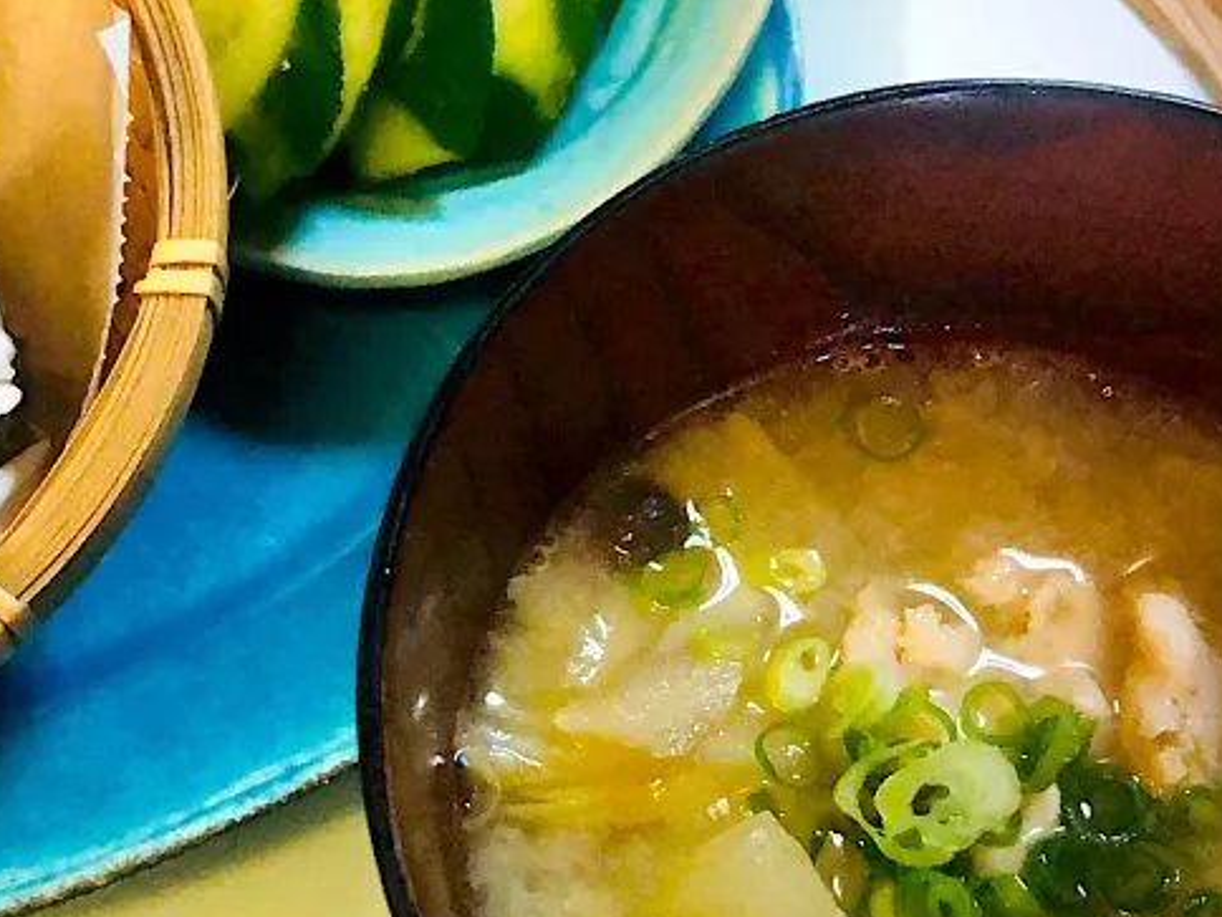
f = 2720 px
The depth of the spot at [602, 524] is 11.8 in.
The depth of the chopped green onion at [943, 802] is 10.9 in.
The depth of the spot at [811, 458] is 12.0 in.
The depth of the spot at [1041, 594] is 11.8 in.
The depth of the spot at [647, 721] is 11.5 in.
